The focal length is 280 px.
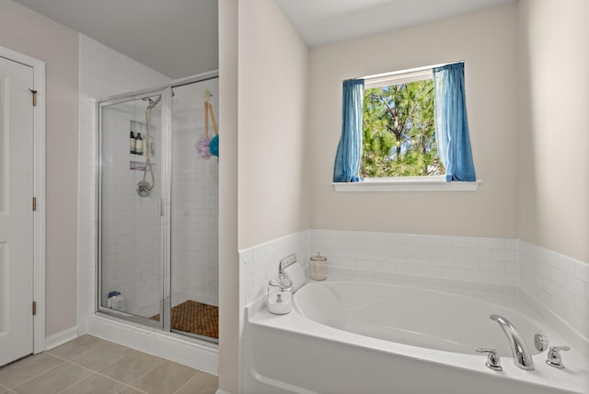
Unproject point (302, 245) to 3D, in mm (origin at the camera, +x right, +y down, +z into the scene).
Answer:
(67, 413, 2406)

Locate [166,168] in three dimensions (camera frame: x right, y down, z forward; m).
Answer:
(-1.03, -0.23, 2.27)

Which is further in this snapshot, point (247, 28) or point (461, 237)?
point (461, 237)

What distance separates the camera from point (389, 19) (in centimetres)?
214

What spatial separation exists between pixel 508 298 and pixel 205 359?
6.88 ft

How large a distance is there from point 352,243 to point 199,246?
52.9 inches

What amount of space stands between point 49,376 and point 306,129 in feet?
8.34

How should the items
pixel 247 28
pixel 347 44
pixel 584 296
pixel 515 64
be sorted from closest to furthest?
pixel 584 296, pixel 247 28, pixel 515 64, pixel 347 44

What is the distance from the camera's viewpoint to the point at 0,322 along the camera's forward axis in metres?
1.91

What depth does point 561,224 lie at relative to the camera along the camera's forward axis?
57.2 inches

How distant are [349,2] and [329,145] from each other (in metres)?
1.05

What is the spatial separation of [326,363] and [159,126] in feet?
6.85

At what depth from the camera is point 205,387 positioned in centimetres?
173

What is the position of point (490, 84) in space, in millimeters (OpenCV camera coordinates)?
(1409, -812, 2027)

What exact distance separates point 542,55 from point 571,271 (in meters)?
1.22

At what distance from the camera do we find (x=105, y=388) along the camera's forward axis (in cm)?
171

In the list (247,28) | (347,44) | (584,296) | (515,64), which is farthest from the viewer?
(347,44)

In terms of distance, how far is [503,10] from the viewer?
6.50ft

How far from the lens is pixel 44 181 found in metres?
2.14

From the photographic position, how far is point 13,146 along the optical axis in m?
1.96

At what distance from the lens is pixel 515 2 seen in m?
1.95

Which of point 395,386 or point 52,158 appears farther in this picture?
point 52,158

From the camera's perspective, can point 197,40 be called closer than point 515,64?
No
